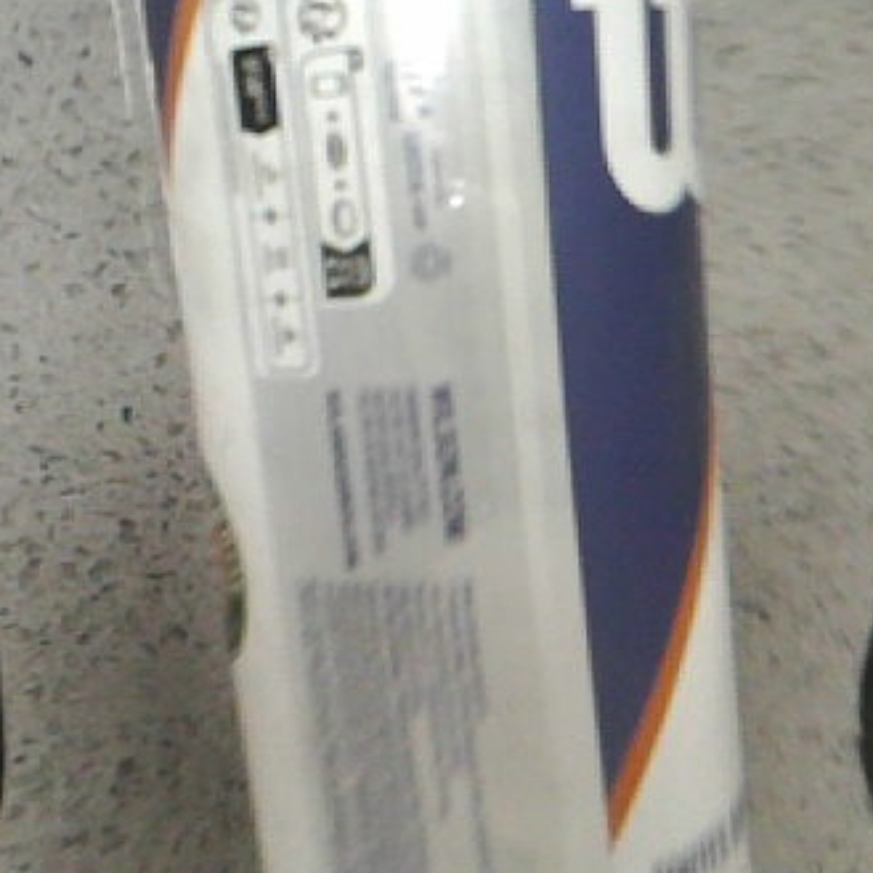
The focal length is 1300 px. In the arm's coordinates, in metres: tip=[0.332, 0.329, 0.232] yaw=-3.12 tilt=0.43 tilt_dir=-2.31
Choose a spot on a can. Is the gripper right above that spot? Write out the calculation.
Can: at (444, 380)
Where the gripper would land: (468, 680)
Error right in the image ≈ -0.005 m
Error up in the image ≈ 0.028 m
Image right, in the arm's axes = (cos(yaw), sin(yaw)) = (cos(-3.12), sin(-3.12)) = (-1.000, -0.022)
Image up, in the arm's axes = (-sin(yaw), cos(yaw)) = (0.022, -1.000)
Move = error right · image right + error up · image up = -0.005 · (-1.000, -0.022) + 0.028 · (0.022, -1.000) = (0.006, -0.028) m
Target = tip + move = (0.332, 0.329) + (0.006, -0.028) = (0.338, 0.301) m
Distance to move = √(0.006² + (-0.028)²) = 0.029 m
Lined up (within 0.02 m)? 0.029 ≥ 0.02, so no
